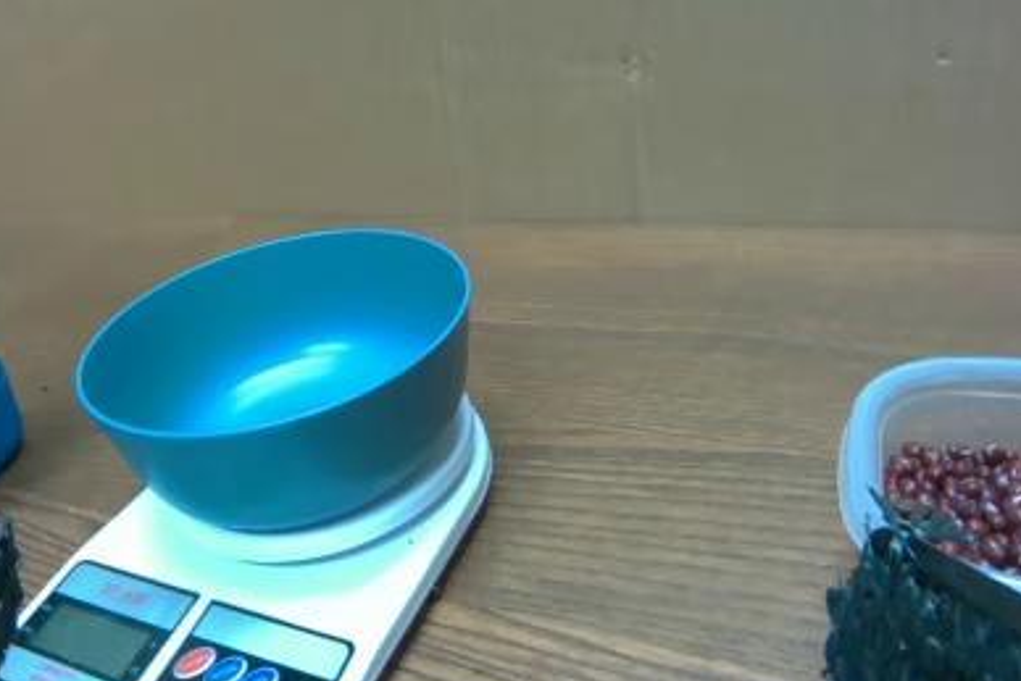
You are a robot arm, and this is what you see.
Q1. Tell me the width of the bright blue bowl at (274, 377) in the real world. Report lengths in inches. Format: JSON
A1. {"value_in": 5.3}

Q2. So how far away from us is the bright blue bowl at (274, 377) in this picture (inches)? Format: JSON
A2. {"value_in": 16.9}

Q3. Guess how far the white scale at (203, 629) is from the lens. Report lengths in inches. Format: JSON
A3. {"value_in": 12.5}

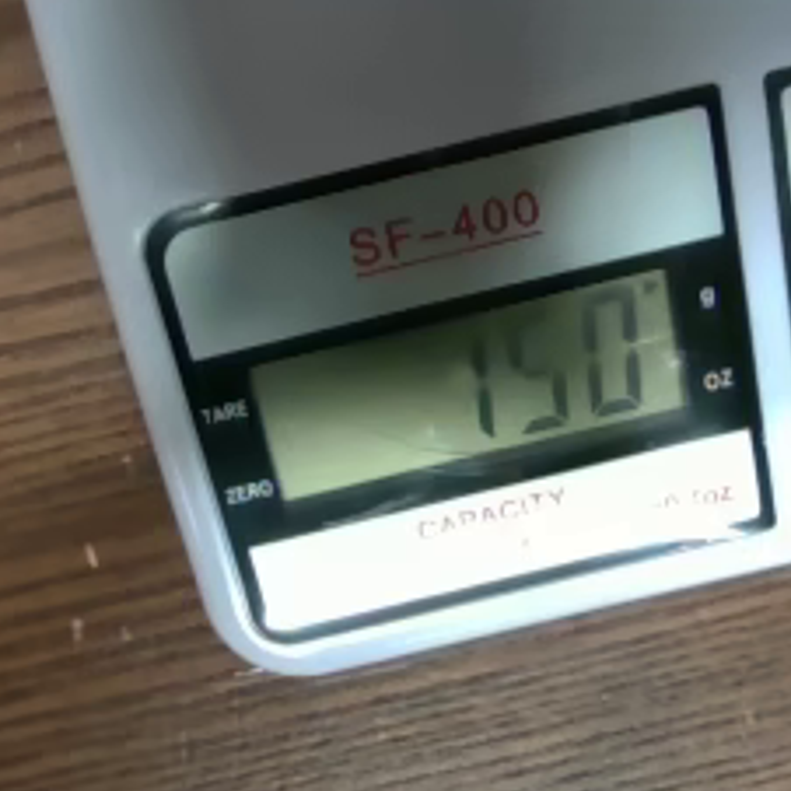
Q4. Tell me the width of the display at (481, 383) in the real world. Report lengths in inches. Format: JSON
A4. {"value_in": 0.7}

Q5. So how far away from us is the scale at (673, 271) in this picture (inches)? Format: JSON
A5. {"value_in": 5.4}

Q6. Guess how far the display at (481, 383) is from the lens. Report lengths in inches. Format: JSON
A6. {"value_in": 5.5}

